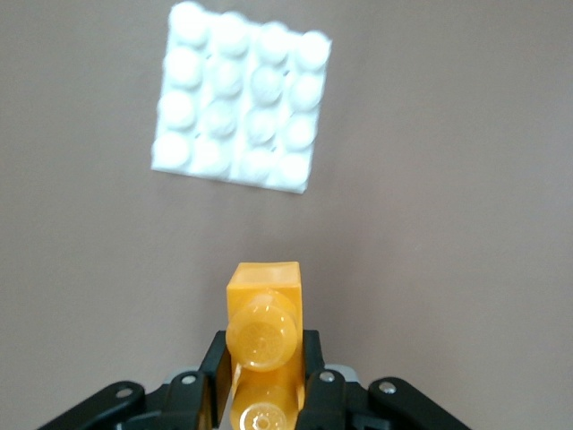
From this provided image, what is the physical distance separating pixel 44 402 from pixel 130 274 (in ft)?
0.44

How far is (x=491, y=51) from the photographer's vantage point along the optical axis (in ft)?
1.04

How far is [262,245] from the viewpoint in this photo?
0.31 m

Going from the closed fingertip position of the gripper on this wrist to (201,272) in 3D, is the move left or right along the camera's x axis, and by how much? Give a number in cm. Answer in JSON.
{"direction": "left", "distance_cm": 6.6}

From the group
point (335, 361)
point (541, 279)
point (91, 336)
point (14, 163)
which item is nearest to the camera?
point (14, 163)

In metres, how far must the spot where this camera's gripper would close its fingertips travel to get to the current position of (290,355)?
0.04

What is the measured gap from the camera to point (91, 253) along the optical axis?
0.29 metres

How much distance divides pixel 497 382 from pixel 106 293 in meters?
0.40

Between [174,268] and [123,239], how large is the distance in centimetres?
4.8

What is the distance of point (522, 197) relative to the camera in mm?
339

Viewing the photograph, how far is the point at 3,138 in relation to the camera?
0.27m

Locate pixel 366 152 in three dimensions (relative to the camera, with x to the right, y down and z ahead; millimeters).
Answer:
(69, -59, 311)

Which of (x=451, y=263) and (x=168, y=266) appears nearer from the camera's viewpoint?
(x=168, y=266)

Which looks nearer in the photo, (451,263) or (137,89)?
(137,89)

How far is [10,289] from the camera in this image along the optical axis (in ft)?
0.92

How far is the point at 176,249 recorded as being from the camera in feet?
0.97

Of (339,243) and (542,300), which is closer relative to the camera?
(339,243)

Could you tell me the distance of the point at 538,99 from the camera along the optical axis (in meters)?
0.33

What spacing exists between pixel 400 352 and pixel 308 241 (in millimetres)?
147

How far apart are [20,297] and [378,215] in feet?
1.02

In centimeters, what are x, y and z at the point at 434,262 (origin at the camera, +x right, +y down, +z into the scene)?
(14.0, 4.2, 33.3)

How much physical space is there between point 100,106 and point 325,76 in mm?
186

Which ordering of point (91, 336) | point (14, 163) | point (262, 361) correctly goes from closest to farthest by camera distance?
point (262, 361), point (14, 163), point (91, 336)

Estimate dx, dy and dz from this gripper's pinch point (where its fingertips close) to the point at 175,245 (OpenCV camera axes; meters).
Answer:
(-0.087, -0.039, 0.131)

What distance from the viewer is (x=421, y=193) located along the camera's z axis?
1.059 ft

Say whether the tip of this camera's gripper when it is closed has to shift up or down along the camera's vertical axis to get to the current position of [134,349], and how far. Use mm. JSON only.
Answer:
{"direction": "down", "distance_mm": 52}

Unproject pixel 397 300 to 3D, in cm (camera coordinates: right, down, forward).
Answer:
(10.4, 7.8, 33.3)
